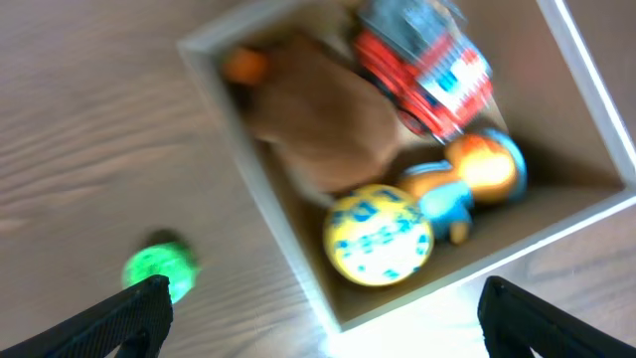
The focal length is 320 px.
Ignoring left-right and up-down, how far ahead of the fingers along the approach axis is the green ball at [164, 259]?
Around 137 mm to go.

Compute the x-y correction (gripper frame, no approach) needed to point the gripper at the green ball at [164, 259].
It's 127 mm left and 103 mm down.

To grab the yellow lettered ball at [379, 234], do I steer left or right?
Easy: right.

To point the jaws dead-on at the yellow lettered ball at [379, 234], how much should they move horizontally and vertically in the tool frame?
Go 34 mm right and 36 mm down.

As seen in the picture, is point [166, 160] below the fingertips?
No.

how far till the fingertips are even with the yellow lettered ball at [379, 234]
80 mm ahead.

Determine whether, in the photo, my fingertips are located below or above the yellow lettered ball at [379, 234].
In the photo, the fingertips are below the yellow lettered ball at [379, 234].

